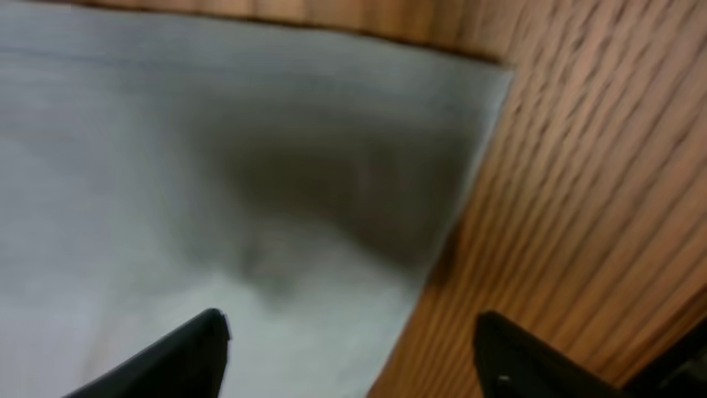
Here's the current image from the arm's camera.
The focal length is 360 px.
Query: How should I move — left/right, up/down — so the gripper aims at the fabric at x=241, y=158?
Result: left 2.5 cm, up 4.5 cm
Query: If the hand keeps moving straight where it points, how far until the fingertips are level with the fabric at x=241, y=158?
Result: 0.8 cm
